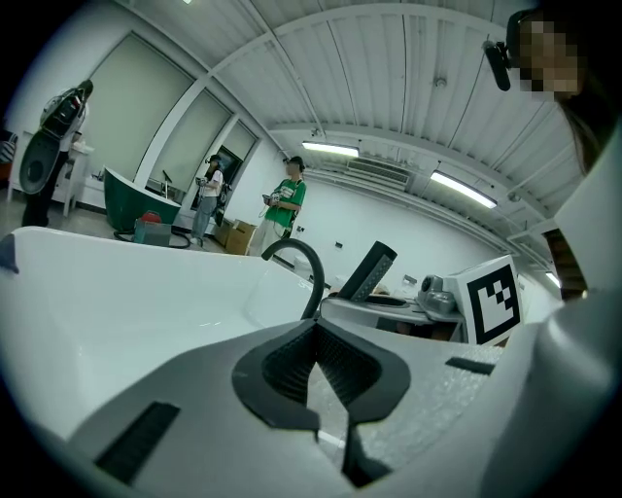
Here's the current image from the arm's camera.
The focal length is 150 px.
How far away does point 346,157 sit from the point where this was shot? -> ~3.00 metres
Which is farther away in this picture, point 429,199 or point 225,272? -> Point 429,199
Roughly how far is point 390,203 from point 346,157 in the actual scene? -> ~1.51 metres
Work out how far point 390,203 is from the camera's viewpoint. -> ~3.22 metres
